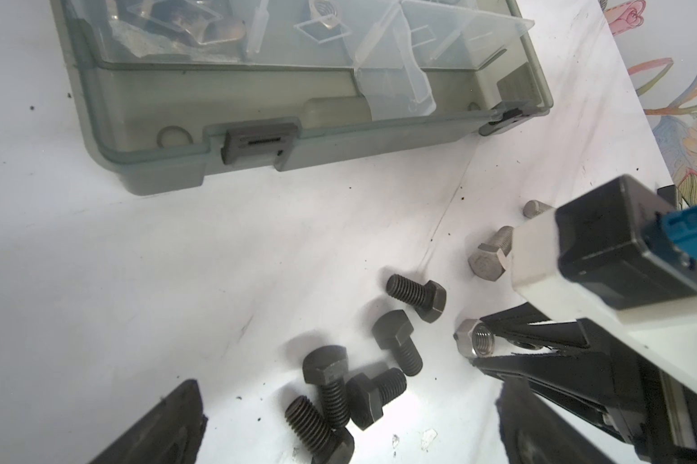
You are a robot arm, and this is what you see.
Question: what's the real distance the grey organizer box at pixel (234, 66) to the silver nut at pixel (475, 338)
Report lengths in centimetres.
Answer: It's about 21.9 centimetres.

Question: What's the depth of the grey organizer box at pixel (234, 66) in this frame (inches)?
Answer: I'd estimate 6.8 inches.

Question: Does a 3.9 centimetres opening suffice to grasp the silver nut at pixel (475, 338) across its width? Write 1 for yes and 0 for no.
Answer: 1

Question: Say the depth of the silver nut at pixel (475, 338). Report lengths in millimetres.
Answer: Approximately 205 millimetres.

